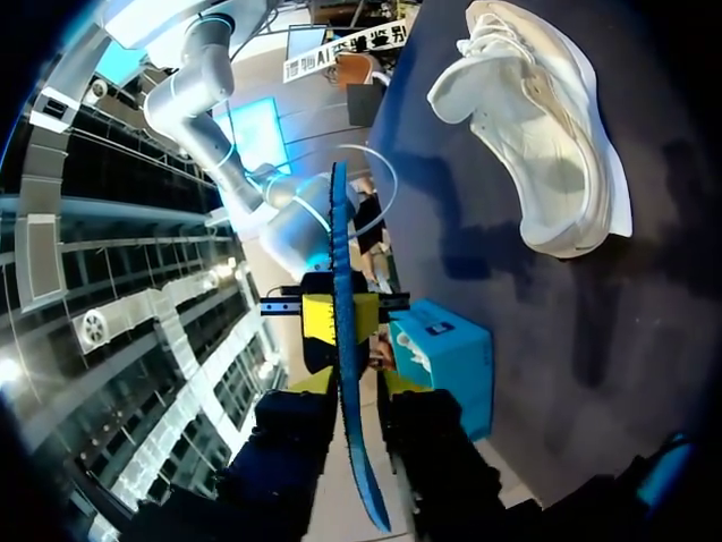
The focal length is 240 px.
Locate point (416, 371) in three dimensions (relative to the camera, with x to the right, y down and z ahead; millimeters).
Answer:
(197, 353, 780)

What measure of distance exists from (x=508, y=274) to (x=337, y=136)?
6.894 feet

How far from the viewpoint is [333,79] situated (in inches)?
55.50

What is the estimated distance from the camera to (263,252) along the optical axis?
226.1 centimetres

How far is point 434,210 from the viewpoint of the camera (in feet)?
1.759

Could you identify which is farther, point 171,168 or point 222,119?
point 171,168

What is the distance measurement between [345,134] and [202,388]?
5.168 metres

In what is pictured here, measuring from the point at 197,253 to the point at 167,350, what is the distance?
9.140 ft

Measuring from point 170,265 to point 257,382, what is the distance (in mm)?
3973

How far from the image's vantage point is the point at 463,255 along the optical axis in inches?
18.12

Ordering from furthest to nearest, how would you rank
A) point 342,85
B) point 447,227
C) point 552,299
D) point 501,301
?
1. point 342,85
2. point 447,227
3. point 501,301
4. point 552,299

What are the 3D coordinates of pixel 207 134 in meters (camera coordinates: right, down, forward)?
(-0.318, -0.288, 0.365)

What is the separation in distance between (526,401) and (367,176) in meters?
2.086

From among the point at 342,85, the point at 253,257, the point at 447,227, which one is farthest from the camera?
the point at 253,257

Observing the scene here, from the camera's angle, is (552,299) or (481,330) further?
(481,330)

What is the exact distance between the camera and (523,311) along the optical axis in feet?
0.998

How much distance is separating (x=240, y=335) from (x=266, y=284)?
13.251 ft

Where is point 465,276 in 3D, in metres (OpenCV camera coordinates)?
(0.219, 0.010, 0.472)

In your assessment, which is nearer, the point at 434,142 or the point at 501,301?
the point at 501,301

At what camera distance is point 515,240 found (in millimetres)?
294

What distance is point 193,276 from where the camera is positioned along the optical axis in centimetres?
460.2

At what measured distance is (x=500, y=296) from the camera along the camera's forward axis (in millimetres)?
360

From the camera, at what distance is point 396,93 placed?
1.643 feet
